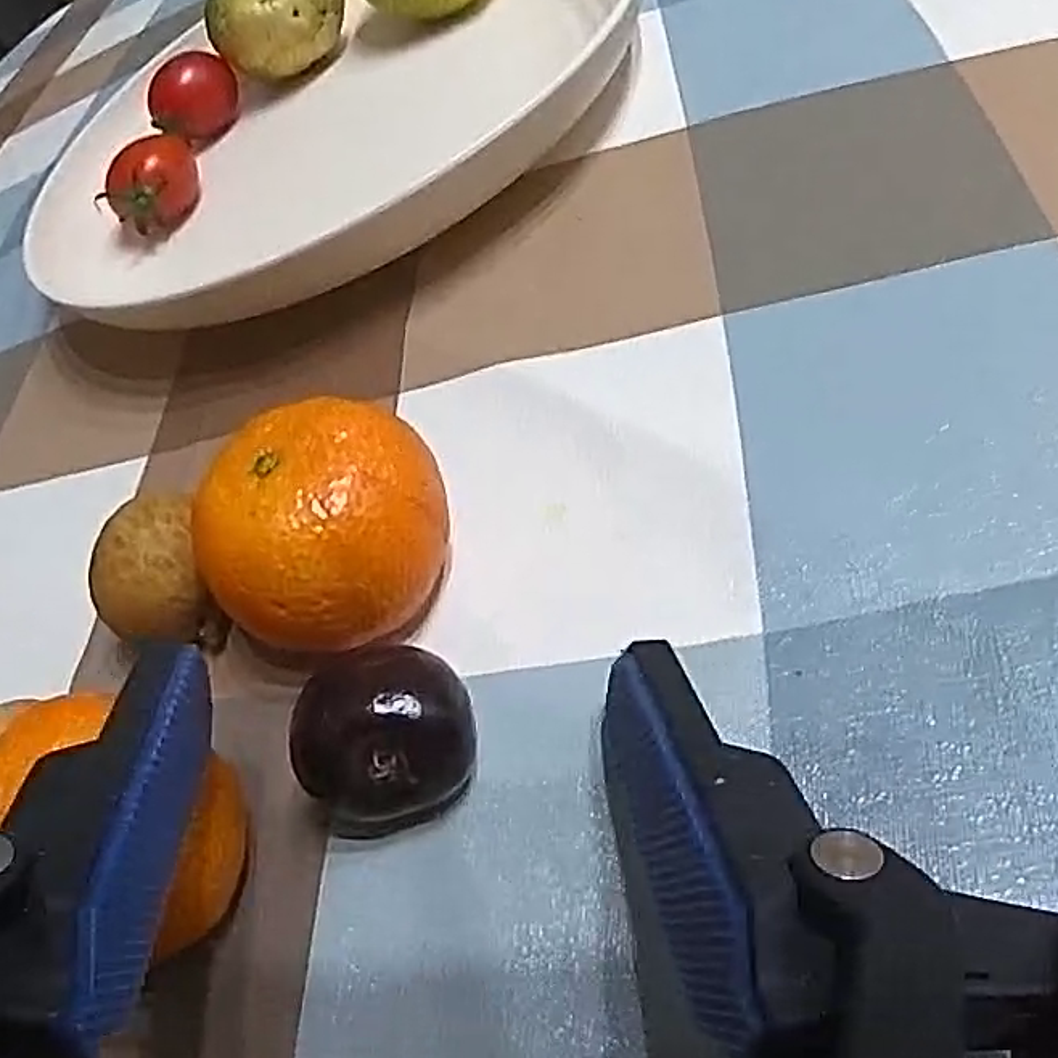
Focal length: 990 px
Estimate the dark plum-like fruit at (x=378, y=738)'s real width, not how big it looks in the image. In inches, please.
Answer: Around 1.0 in across.
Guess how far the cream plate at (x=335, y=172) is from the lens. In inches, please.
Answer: That's 10.5 in.
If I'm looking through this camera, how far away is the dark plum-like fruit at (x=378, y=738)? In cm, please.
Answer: Roughly 12.7 cm.
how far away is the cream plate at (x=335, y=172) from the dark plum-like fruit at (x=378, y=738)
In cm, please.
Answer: I get 18.0 cm.
